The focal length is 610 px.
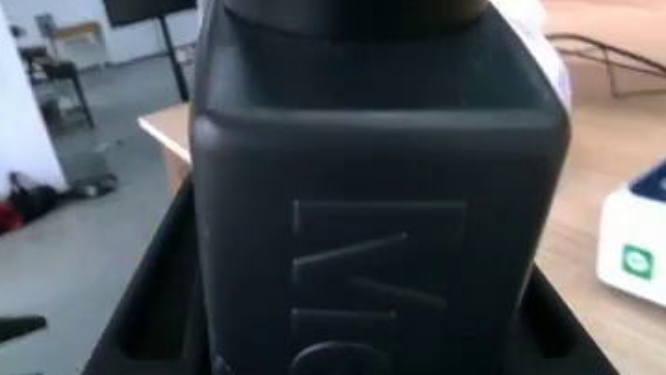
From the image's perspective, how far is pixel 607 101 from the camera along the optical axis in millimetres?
684

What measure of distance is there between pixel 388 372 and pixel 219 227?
2.8 centimetres

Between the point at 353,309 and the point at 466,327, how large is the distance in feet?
0.043

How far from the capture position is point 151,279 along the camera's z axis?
0.295 feet

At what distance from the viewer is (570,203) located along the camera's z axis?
1.589 feet

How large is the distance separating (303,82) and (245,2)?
15 millimetres

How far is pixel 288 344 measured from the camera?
71 mm

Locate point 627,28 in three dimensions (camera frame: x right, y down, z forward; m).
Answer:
(0.346, -0.186, 0.769)

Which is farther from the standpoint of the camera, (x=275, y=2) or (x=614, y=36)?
(x=614, y=36)

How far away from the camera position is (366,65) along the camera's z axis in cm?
6.3

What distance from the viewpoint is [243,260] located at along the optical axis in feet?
0.209

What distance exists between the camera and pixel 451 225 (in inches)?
2.46

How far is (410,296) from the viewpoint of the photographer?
0.067 metres

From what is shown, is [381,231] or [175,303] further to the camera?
[175,303]

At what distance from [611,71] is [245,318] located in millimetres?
807

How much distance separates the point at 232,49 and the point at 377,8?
0.61 inches

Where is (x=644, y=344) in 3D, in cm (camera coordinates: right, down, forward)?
(15.3, 7.8, 31.9)

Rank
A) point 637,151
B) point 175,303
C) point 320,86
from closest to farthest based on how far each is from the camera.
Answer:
point 320,86
point 175,303
point 637,151

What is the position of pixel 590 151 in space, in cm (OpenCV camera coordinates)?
(22.7, -3.1, 57.3)

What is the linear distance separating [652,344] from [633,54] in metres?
0.542

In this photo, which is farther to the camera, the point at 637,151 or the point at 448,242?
the point at 637,151

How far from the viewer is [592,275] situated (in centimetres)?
38.6

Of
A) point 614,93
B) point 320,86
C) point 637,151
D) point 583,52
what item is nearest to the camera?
point 320,86
